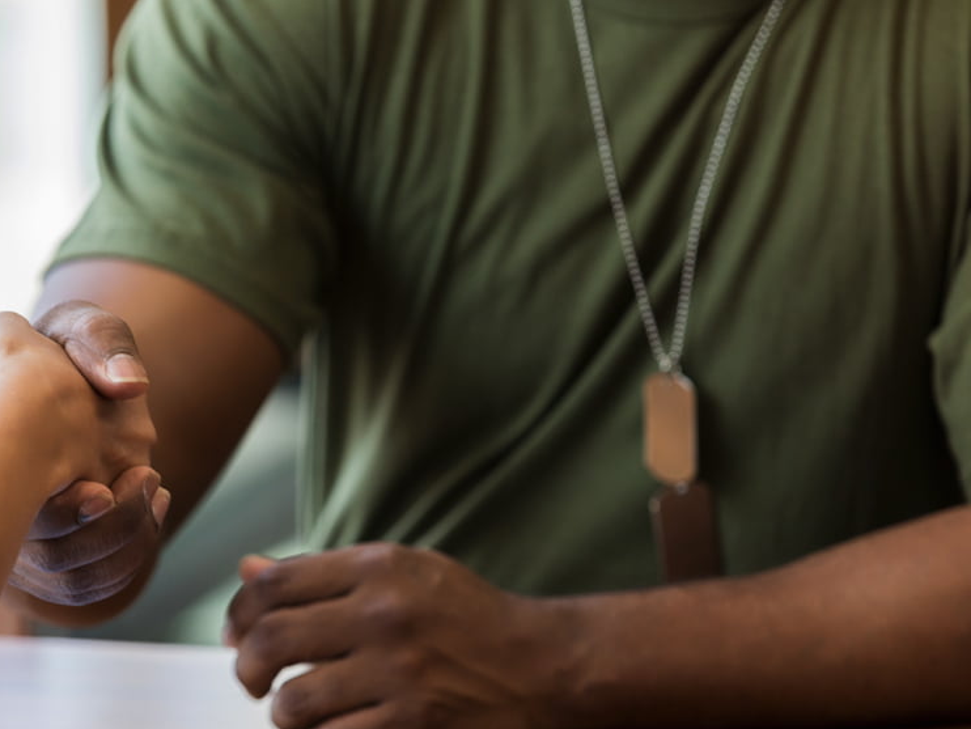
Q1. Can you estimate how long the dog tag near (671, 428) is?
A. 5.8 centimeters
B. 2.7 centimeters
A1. A

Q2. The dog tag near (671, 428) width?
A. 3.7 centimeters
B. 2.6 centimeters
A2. B

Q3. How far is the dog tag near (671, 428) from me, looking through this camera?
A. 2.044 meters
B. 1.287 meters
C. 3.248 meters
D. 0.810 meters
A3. B

